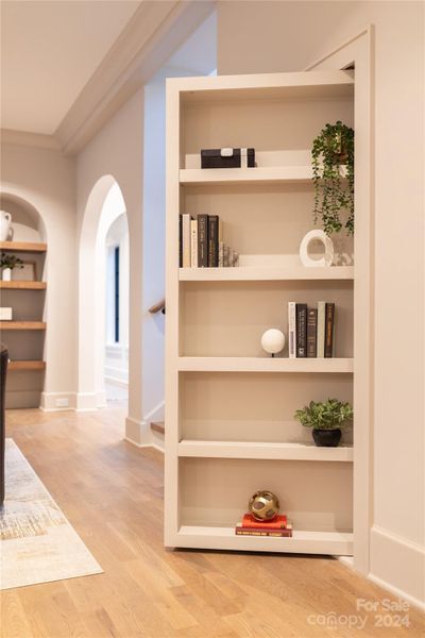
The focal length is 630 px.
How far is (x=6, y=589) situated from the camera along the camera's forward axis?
2.30m

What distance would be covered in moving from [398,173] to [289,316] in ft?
2.33

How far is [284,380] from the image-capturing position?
109 inches

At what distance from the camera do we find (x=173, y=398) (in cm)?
270

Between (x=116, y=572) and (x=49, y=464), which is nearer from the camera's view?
(x=116, y=572)

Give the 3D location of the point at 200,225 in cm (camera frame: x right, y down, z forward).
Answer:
(-5, -39, 268)

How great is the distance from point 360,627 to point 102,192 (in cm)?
526

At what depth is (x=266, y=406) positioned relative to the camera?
278 cm

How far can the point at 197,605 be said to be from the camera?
217cm

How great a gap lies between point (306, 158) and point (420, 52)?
65 cm

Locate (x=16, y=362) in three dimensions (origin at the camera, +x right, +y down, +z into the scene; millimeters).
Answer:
(-2101, 461, 6785)

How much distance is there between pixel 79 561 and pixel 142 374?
8.23 feet

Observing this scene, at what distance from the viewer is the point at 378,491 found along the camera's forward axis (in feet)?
7.96

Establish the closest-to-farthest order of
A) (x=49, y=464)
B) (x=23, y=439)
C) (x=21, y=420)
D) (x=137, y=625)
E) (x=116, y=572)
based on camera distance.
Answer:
1. (x=137, y=625)
2. (x=116, y=572)
3. (x=49, y=464)
4. (x=23, y=439)
5. (x=21, y=420)

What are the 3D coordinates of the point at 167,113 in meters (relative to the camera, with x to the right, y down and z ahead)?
(-0.19, -0.89, 2.73)

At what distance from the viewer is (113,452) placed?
472cm

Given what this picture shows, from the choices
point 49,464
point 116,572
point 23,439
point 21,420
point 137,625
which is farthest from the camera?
point 21,420

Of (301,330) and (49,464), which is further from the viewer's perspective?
(49,464)

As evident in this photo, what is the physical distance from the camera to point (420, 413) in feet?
7.34

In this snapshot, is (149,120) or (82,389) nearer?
(149,120)

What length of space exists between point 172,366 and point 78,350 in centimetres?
432

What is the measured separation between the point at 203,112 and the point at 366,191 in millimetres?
860

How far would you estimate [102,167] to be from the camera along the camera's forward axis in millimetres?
6055
